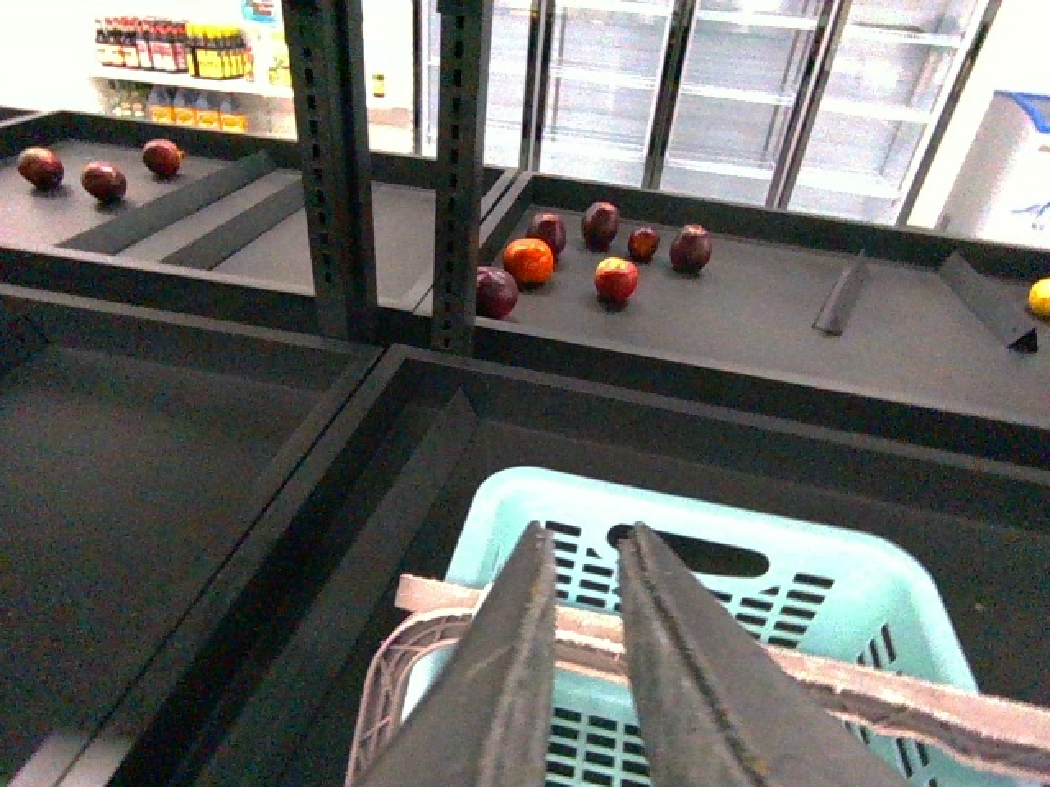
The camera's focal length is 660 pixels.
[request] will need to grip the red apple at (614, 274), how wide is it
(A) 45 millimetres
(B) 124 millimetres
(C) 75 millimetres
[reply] C
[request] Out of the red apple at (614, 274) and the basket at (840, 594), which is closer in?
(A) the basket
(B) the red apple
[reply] A
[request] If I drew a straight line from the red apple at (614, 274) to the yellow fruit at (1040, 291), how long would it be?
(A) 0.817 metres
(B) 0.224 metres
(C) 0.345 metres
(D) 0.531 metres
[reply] A
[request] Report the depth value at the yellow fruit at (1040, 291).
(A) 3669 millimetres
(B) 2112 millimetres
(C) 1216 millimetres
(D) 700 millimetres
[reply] C
